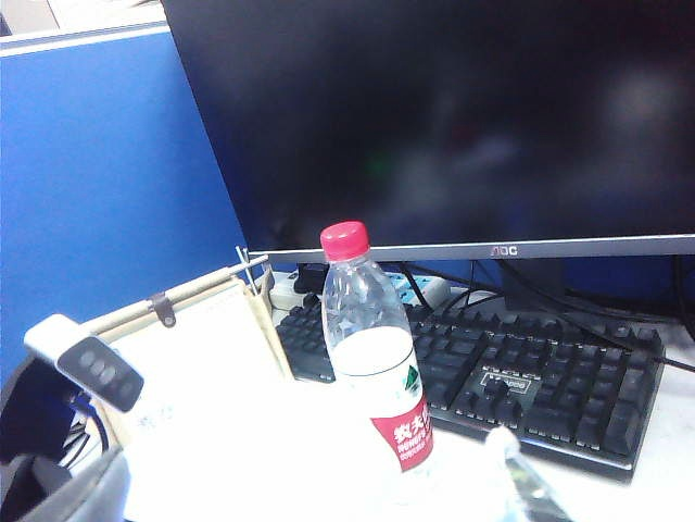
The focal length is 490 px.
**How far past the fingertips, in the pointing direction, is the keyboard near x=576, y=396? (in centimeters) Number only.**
21.7

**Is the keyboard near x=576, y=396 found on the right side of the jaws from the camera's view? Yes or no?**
Yes

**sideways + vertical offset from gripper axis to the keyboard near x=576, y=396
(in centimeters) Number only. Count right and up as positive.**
17.8, -21.3

